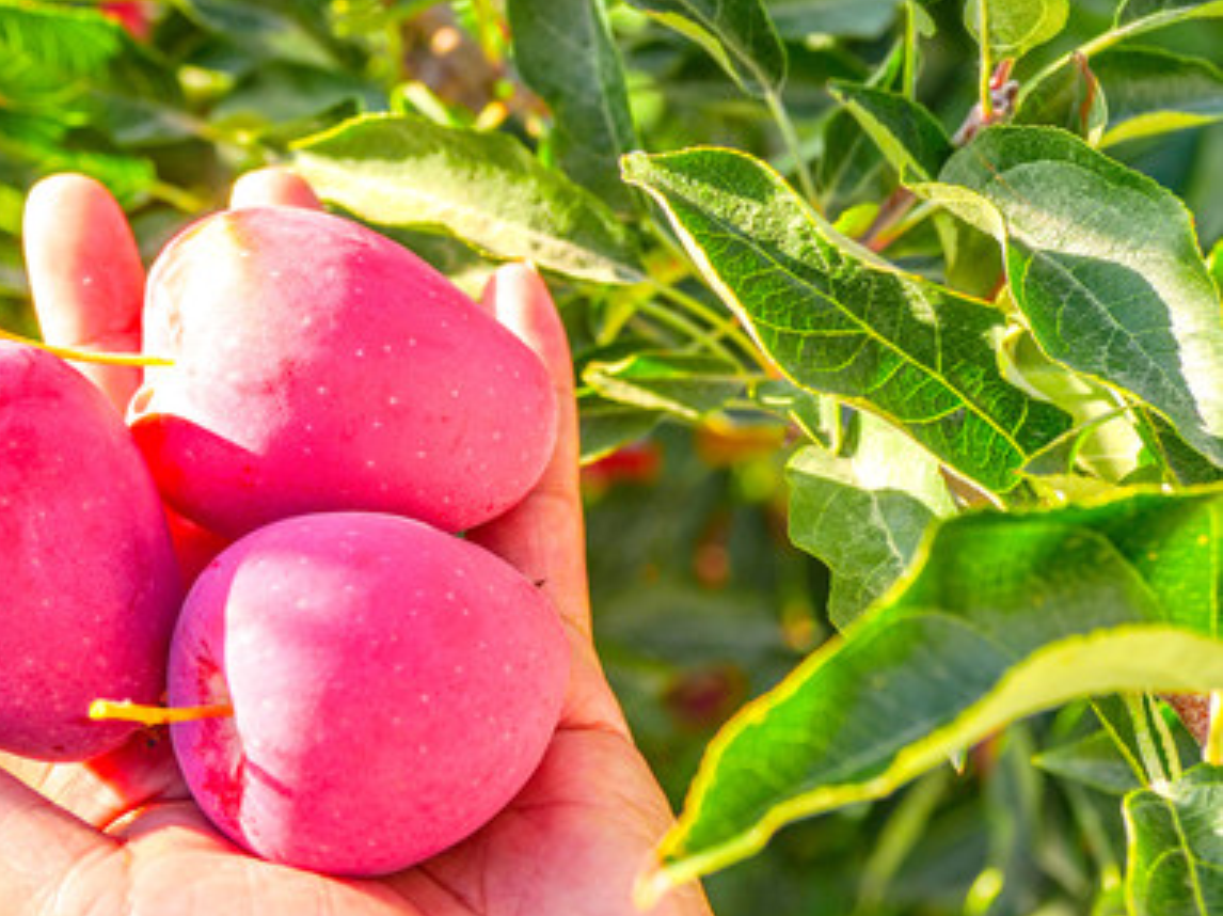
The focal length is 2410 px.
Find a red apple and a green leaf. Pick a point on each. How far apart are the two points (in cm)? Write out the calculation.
Red apple: pixel (331, 379), depth ≈ 34.3 cm
Green leaf: pixel (850, 315), depth ≈ 30.8 cm
Gap in the image plane ≈ 6.7 cm
Depth gap = 34.3 - 30.8 = 3.5 cm
Distance = sqrt(gap in the image plane^2 + depth gap^2) = sqrt(6.7^2 + 3.5^2) = 7.6 cm
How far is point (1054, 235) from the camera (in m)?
0.31
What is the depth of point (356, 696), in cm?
32.1
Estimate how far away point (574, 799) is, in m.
0.35
